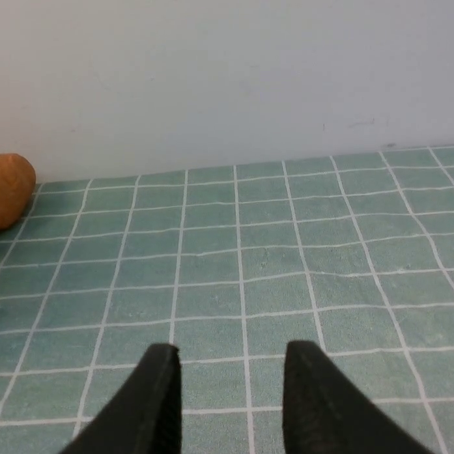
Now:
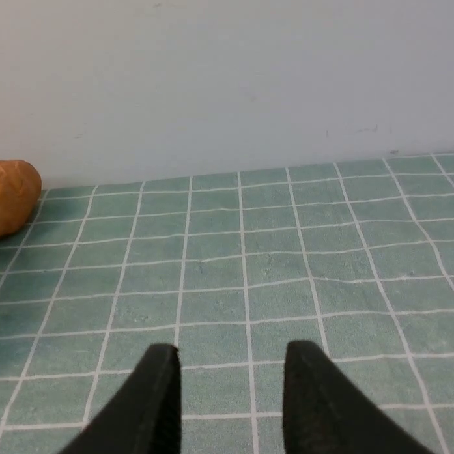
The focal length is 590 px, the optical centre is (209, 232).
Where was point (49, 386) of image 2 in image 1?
[44, 381]
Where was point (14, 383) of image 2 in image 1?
[8, 379]
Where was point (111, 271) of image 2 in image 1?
[106, 265]
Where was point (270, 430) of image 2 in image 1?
[266, 424]
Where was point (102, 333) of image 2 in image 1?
[97, 327]
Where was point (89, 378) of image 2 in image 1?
[84, 373]
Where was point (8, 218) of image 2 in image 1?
[2, 212]
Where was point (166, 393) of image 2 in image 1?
on the gripper
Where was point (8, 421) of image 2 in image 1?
[2, 417]
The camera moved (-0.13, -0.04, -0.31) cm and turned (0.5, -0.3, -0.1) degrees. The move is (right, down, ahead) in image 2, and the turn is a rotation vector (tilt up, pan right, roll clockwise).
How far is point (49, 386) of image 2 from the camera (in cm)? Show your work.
Match in image 1: (44, 381)
Lens distortion: small
Corrected for the turn = (44, 381) rotated by (-0.5, 0.3, 0.1) degrees = (47, 386)
Disparity in x = 47 - 49 = -2 px, too small to triangulate
Depth ≈ 36.6 cm
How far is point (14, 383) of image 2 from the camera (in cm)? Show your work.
Match in image 1: (8, 379)
Lens distortion: small
Corrected for the turn = (8, 379) rotated by (-0.5, 0.3, 0.1) degrees = (11, 384)
Disparity in x = 11 - 14 = -3 px, too small to triangulate
Depth ≈ 37.1 cm
